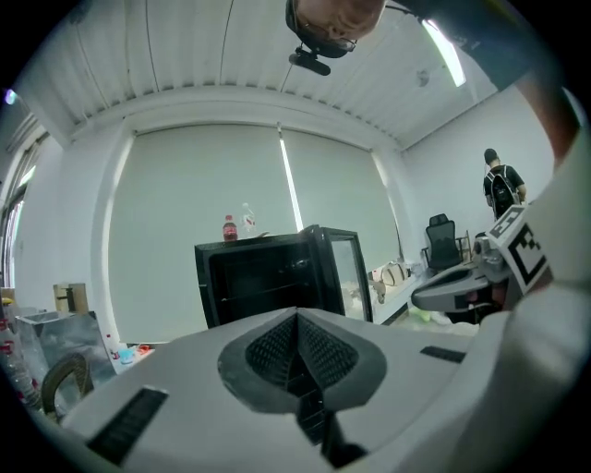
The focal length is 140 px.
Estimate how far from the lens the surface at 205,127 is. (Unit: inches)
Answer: 46.4 inches
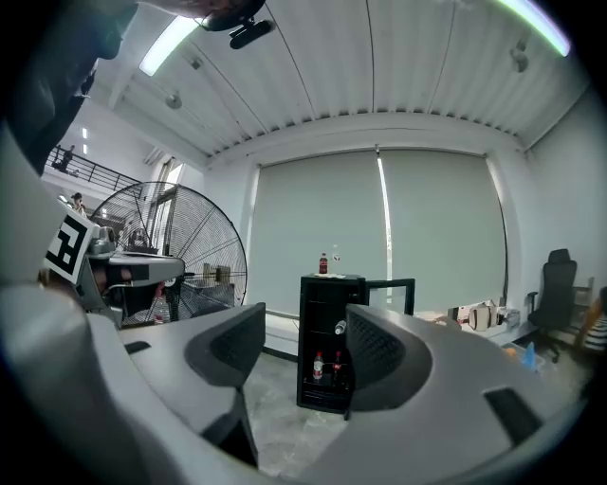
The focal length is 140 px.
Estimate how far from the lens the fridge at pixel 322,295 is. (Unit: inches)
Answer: 36.6 inches
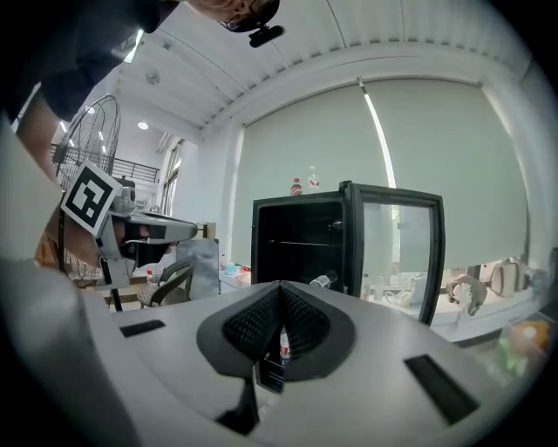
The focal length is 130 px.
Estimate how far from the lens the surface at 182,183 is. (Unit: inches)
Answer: 101.2 inches
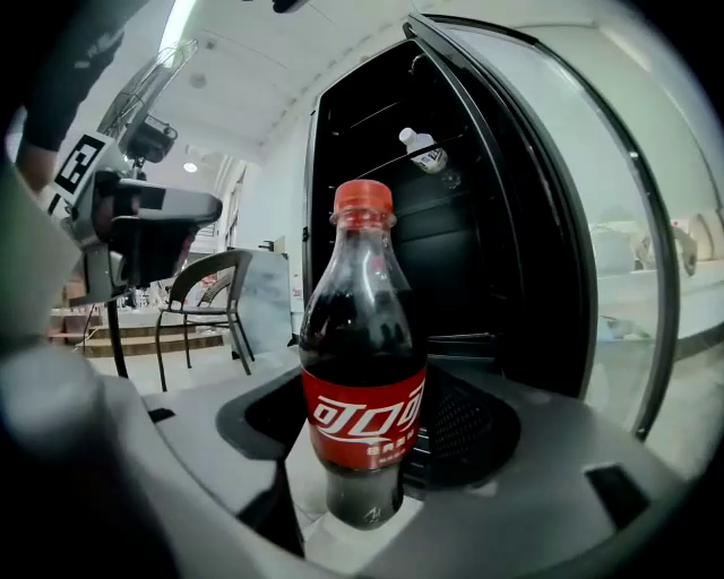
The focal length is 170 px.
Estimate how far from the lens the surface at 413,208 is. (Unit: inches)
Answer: 20.6 inches
